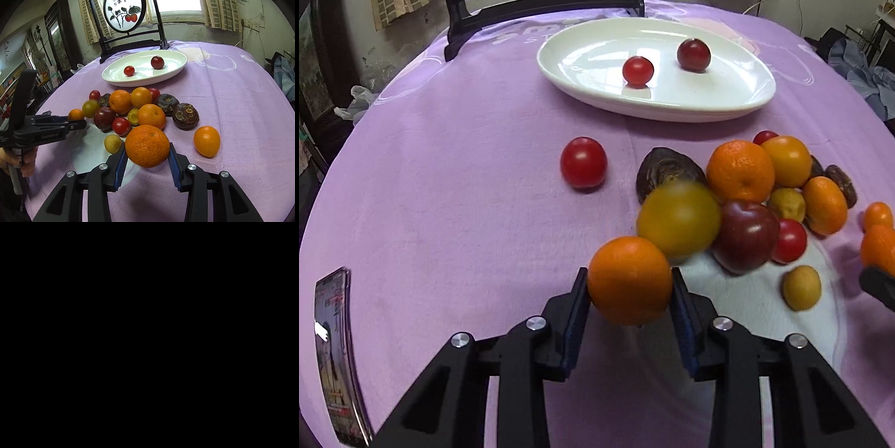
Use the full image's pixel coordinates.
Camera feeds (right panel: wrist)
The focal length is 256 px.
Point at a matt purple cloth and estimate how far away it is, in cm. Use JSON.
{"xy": [466, 197], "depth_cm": 15.8}
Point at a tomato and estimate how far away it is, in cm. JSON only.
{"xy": [583, 162], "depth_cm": 15.0}
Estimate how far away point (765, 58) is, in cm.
31.0
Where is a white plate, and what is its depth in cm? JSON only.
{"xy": [753, 104], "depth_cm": 17.5}
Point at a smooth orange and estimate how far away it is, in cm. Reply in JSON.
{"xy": [629, 279], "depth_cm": 9.6}
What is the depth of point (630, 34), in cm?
29.4
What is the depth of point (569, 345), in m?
0.074
